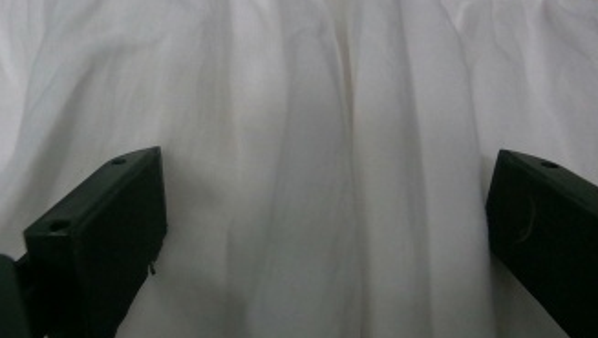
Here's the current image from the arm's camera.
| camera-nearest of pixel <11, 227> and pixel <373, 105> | Pixel <11, 227>. |
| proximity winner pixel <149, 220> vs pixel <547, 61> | Pixel <149, 220>. |
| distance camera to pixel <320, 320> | 9.5 centimeters. |
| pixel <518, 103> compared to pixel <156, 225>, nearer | Pixel <156, 225>. |
